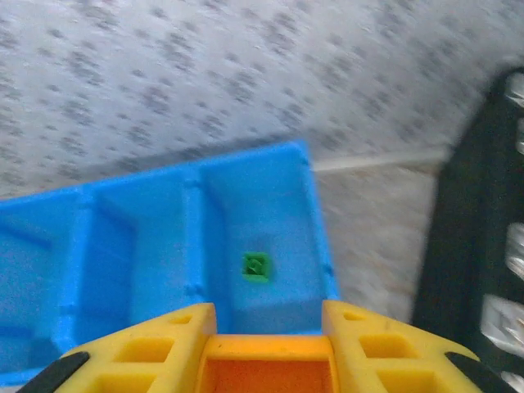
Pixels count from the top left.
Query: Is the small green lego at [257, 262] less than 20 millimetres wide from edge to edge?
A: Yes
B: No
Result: B
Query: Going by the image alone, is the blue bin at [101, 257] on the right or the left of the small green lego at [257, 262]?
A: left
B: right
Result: A
